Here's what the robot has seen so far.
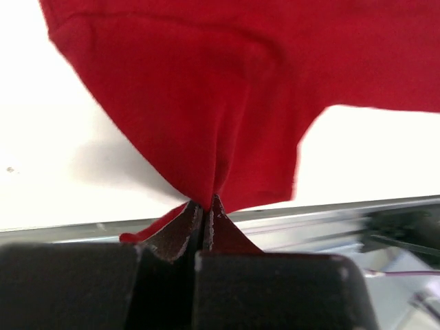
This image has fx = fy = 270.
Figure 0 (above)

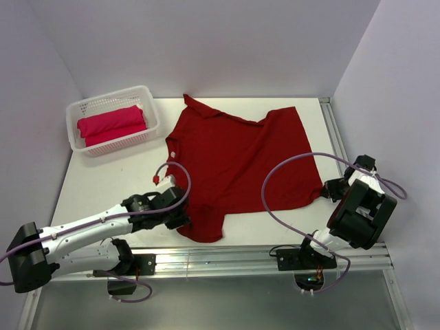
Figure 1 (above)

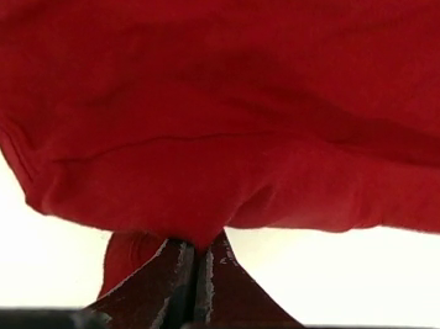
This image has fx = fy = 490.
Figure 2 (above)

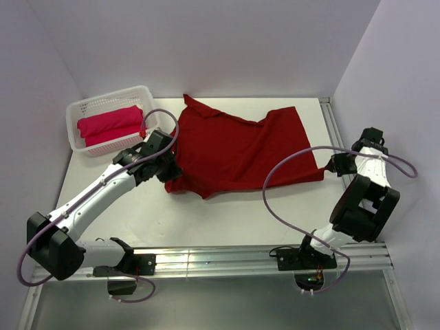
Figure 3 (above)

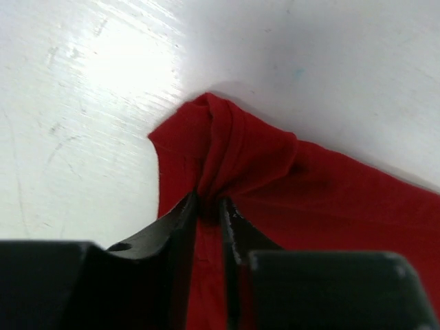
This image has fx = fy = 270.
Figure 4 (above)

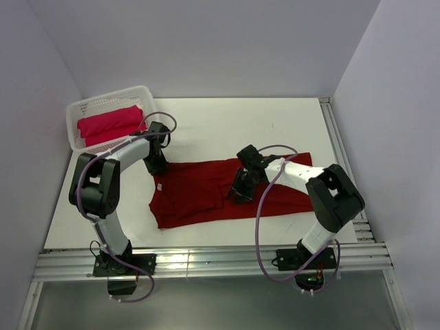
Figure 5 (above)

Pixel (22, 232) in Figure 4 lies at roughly 18.4 cm from the camera.
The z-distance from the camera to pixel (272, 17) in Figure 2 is 29.3 cm.
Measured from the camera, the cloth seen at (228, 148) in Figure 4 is 13.4 cm away.
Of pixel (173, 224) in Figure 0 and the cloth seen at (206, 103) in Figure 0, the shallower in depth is pixel (173, 224) in Figure 0.
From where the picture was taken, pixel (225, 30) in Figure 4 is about 11.7 cm away.
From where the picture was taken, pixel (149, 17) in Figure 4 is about 11.5 cm away.
